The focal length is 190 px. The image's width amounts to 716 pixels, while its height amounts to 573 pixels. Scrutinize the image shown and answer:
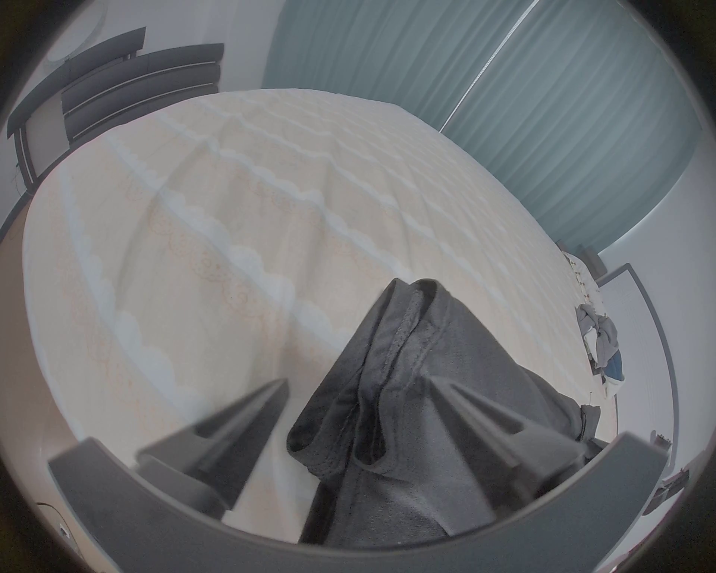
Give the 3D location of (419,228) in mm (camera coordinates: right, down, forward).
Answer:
(68, -64, 200)

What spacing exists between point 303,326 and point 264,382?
0.118 ft

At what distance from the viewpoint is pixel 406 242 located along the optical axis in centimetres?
17.8

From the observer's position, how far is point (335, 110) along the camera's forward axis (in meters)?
0.342

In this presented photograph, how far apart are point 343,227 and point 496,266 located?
23.5 cm

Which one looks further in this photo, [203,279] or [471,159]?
[471,159]

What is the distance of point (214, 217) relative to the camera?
11.0 centimetres

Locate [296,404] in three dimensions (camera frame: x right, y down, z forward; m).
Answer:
(-0.031, 0.061, 0.089)

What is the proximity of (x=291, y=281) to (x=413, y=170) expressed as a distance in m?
0.293

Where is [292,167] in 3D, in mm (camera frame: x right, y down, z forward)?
(-64, -120, 170)

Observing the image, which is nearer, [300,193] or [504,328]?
[300,193]

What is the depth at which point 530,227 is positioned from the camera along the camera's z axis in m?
0.616

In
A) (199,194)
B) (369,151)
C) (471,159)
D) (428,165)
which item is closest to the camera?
(199,194)

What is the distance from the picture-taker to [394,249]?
16.6 cm

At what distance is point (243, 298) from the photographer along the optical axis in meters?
0.097

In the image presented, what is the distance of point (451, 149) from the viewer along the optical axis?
0.637 m

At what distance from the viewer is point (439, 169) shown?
0.361m

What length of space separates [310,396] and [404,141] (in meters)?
0.515

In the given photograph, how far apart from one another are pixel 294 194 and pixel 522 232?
64.3cm

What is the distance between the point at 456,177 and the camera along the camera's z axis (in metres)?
0.393

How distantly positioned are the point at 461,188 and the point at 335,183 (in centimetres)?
32.4

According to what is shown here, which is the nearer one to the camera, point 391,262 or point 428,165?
point 391,262

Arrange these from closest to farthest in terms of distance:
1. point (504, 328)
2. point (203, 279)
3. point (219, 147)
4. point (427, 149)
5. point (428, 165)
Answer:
point (203, 279), point (219, 147), point (504, 328), point (428, 165), point (427, 149)
